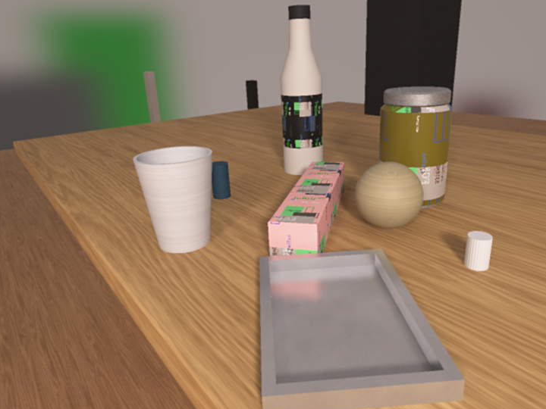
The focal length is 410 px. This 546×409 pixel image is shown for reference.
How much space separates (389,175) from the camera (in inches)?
14.94

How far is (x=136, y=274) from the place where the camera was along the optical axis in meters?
0.353

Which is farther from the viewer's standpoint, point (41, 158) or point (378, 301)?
point (41, 158)

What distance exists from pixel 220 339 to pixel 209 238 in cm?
15.1

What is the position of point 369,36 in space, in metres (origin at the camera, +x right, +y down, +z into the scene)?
(0.511, -0.888, 2.131)

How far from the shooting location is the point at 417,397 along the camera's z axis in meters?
0.208

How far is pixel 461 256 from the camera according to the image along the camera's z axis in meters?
0.351

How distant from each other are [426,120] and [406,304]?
22.4 cm

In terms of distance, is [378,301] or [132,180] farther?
[132,180]

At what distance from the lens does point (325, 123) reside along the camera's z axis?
3.346ft

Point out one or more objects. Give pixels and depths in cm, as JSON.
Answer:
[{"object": "tray", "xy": [346, 337], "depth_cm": 25.7}, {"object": "cup", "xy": [177, 195], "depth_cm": 35.9}, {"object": "cap", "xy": [478, 251], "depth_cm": 32.2}, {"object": "box", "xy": [308, 211], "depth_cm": 36.4}]

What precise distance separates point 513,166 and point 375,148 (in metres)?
0.229

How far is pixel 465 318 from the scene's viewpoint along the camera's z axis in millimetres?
272

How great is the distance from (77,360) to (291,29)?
108.0 centimetres

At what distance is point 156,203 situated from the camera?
0.365 metres

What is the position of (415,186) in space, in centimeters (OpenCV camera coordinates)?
(13.4, -1.7, 38.0)

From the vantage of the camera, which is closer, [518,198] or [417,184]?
[417,184]

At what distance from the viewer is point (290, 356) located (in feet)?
0.801
